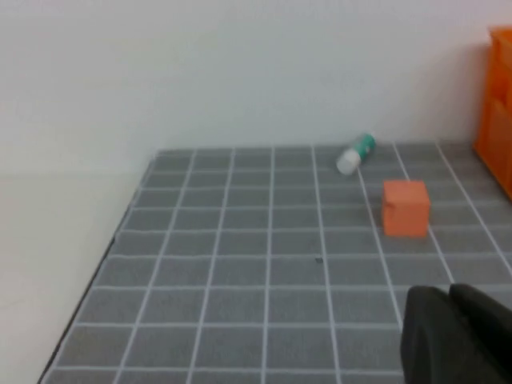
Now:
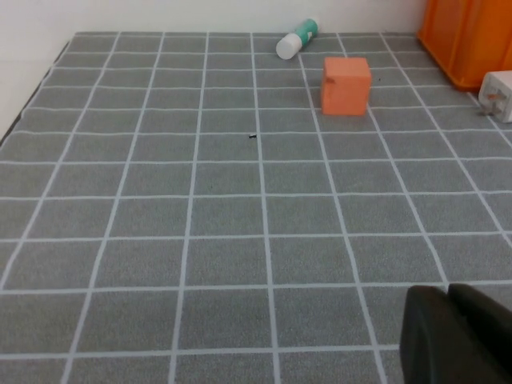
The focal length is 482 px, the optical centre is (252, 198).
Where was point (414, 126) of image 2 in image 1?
[474, 247]
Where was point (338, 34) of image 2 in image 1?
[394, 145]
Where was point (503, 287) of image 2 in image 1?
out of view
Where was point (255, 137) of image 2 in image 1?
[321, 259]
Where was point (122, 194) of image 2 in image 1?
[204, 321]
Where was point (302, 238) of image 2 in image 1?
[372, 372]
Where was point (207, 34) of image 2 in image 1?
[273, 150]
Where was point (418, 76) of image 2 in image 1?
[476, 191]
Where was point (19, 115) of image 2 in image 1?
[113, 238]
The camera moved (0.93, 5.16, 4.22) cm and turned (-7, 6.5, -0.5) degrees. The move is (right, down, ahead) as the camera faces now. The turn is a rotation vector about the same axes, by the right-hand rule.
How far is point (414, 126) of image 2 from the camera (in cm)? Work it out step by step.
In image 1: (474, 247)
Lens distortion: small
With the camera's turn undone = (474, 247) rotated by (7, -6.5, 0.5) degrees = (410, 189)
Parallax in y = 189 - 126 = 63 px
Pixels from centre = 189 - 198 = -9 px
Depth = (focal length × move down - pixels from centre × move ahead) / parallax = (482 × 5.16 - (-9) × 4.22) / 63 = (2487.12 - (-37.98)) / 63 = 2525.1 / 63 = 40.1 cm
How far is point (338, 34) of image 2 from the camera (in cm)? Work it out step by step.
In image 1: (394, 145)
Lens distortion: small
With the camera's turn undone = (394, 145) rotated by (7, -6.5, 0.5) degrees = (339, 87)
Parallax in y = 87 - 34 = 53 px
Pixels from centre = 87 - 198 = -111 px
Depth = (focal length × move down - pixels from centre × move ahead) / parallax = (482 × 5.16 - (-111) × 4.22) / 53 = (2487.12 - (-468.42)) / 53 = 2955.54 / 53 = 55.8 cm
